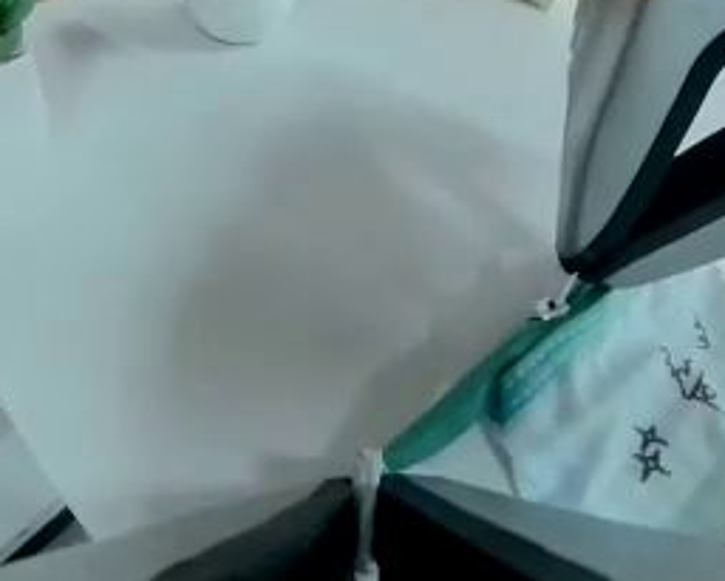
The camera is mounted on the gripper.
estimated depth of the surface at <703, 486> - 9.8 cm
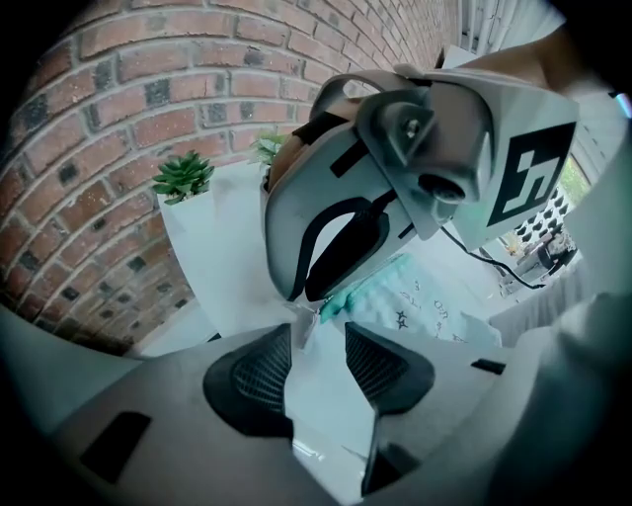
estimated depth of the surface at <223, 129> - 22.1 cm
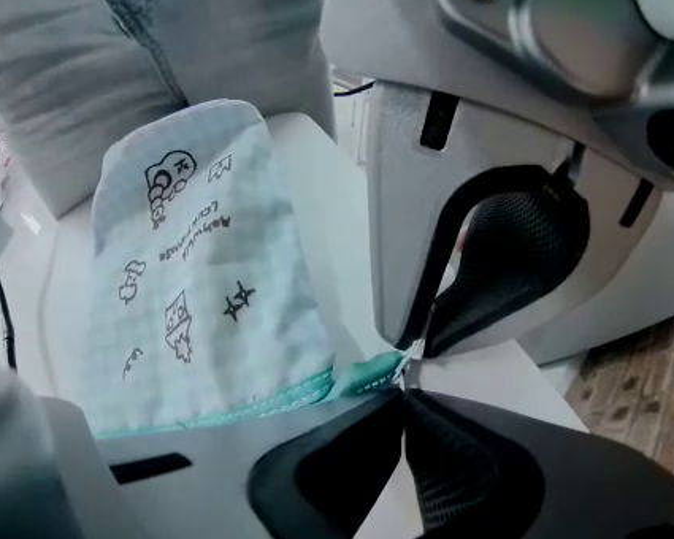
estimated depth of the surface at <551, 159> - 5.0 cm
